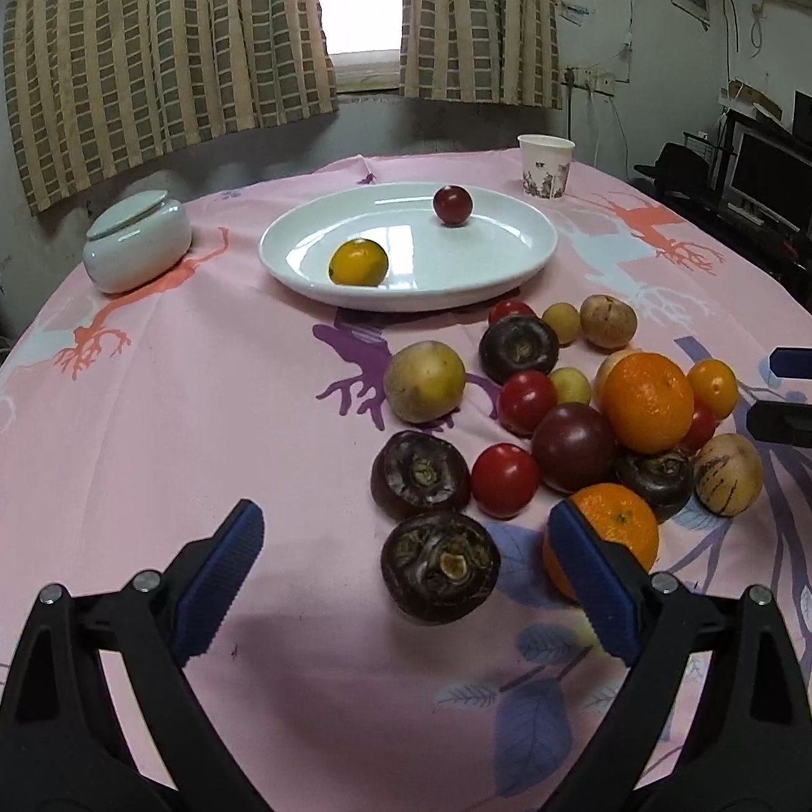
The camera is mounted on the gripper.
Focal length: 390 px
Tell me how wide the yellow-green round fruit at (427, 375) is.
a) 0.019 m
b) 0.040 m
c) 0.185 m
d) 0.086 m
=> b)
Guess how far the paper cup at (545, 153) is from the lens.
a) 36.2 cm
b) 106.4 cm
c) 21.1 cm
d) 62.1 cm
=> a)
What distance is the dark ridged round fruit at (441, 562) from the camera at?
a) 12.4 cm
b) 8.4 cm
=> a)
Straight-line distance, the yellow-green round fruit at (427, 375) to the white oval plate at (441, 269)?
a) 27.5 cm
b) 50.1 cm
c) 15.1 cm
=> c)
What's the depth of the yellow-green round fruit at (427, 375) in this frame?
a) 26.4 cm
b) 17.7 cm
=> b)
